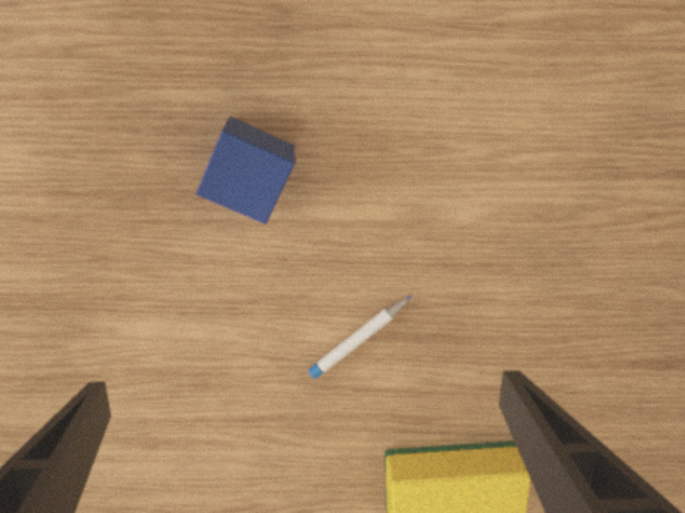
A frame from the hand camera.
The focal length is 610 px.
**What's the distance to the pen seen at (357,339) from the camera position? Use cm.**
Approximately 41.9cm.

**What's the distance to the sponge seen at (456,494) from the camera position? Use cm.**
Approximately 44.2cm.

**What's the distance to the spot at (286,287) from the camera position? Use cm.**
Approximately 40.9cm.

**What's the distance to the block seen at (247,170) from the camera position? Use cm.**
Approximately 33.1cm.

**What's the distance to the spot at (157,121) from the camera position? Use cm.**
Approximately 36.0cm.

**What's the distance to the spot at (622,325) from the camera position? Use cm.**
Approximately 44.0cm.

